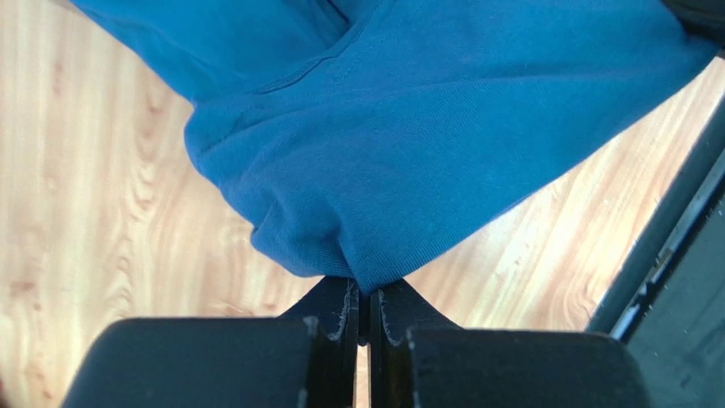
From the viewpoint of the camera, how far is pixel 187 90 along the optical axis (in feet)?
0.77

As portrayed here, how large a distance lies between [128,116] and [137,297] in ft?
0.50

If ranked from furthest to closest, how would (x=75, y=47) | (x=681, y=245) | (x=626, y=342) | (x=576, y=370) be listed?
(x=626, y=342) > (x=681, y=245) > (x=75, y=47) > (x=576, y=370)

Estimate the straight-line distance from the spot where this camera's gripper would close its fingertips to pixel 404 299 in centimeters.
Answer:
6.2

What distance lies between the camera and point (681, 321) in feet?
0.98

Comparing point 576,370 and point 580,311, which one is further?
point 580,311

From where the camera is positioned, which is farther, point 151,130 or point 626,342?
point 626,342

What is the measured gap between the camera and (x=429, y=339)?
0.106ft

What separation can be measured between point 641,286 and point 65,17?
18.51 inches

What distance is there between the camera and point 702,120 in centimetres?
25.4

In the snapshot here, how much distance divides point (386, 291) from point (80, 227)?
12.04 inches

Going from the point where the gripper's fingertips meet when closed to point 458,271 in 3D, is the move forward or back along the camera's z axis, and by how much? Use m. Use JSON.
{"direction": "forward", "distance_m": 0.145}

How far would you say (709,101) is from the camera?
0.25 m

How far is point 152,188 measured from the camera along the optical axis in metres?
0.28

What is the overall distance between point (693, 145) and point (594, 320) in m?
0.15

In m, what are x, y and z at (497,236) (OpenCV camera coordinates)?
(0.100, 0.022, 0.284)

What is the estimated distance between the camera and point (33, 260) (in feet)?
0.99

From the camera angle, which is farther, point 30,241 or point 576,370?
point 30,241

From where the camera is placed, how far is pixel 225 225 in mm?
287

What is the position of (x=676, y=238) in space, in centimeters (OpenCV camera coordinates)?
(24.0, 2.4, 28.3)

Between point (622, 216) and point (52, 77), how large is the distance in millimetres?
428

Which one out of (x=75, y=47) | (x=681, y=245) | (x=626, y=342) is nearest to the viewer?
(x=75, y=47)

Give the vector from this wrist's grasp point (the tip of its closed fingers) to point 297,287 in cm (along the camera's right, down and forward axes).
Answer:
(-5.7, 4.7, 15.3)

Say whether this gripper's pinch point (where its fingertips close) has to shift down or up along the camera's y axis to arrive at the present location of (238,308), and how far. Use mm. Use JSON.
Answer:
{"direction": "down", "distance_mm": 66}

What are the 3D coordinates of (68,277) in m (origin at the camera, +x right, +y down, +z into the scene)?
(-0.251, 0.058, 0.305)

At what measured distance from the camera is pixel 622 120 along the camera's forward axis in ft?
0.49

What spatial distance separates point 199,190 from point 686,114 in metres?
0.35
